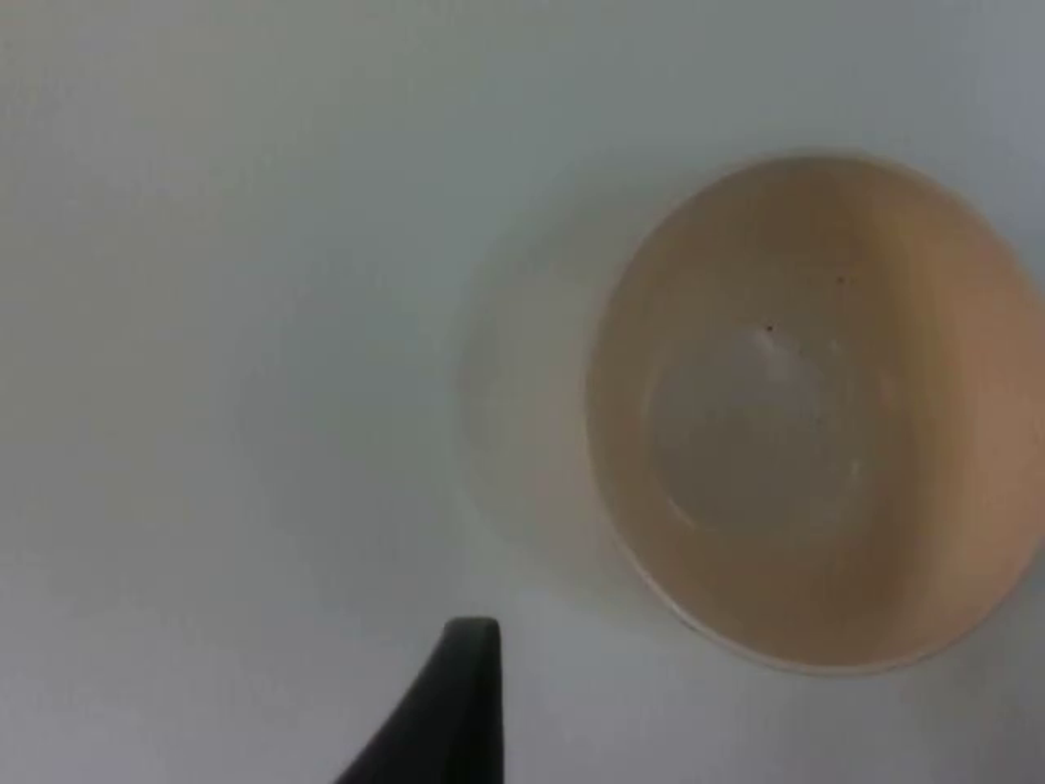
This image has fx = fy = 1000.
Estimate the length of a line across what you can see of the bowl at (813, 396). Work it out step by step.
True size ≈ 14.5 cm
Opposite edges: (815, 157), (815, 670)
Size in pixels = 670 − 157 = 513 px
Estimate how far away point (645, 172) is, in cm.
34.5
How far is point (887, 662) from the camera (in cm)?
27.7
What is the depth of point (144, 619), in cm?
29.6
